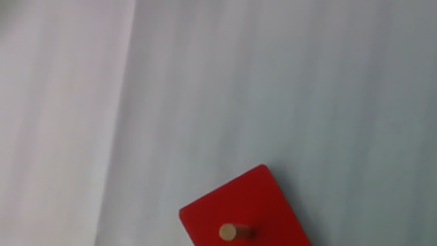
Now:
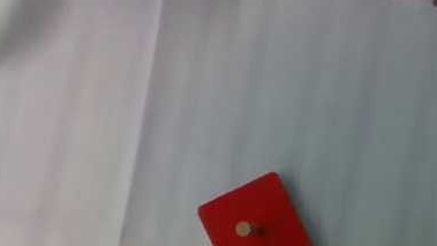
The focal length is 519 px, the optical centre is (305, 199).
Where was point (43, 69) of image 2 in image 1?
[4, 58]
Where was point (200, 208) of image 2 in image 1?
[181, 210]
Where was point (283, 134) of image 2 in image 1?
[276, 125]
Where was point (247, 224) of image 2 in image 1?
[232, 227]
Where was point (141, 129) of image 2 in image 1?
[115, 123]
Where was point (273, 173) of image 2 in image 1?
[263, 166]
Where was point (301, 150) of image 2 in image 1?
[297, 143]
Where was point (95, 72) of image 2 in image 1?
[62, 59]
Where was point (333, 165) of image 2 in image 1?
[334, 159]
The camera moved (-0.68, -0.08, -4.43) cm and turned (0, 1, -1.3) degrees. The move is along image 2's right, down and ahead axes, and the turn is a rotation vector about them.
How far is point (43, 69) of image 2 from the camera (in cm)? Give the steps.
Match in image 1: (4, 58)
Lens distortion: small
Corrected for the turn = (4, 58) rotated by (0, -1, 1.3) degrees = (-5, 50)
Disparity in x = -5 - 43 = -48 px
Pixels from centre = -5 - 305 = -310 px
Depth = (focal length * move right - pixels from centre * move ahead) / disparity = (519 * (-0.68) - (-310) * (-4.43)) / (-48) = (-352.92 - 1373.3) / (-48) = -1726.22 / (-48) = 36.0 cm
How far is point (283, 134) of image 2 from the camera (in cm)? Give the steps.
Match in image 1: (276, 125)
Lens distortion: small
Corrected for the turn = (276, 125) rotated by (0, -1, 1.3) degrees = (269, 124)
Disparity in x = 269 - 283 = -14 px
Pixels from centre = 269 - 305 = -36 px
Depth = (focal length * move right - pixels from centre * move ahead) / disparity = (519 * (-0.68) - (-36) * (-4.43)) / (-14) = (-352.92 - 159.48) / (-14) = -512.4 / (-14) = 36.6 cm
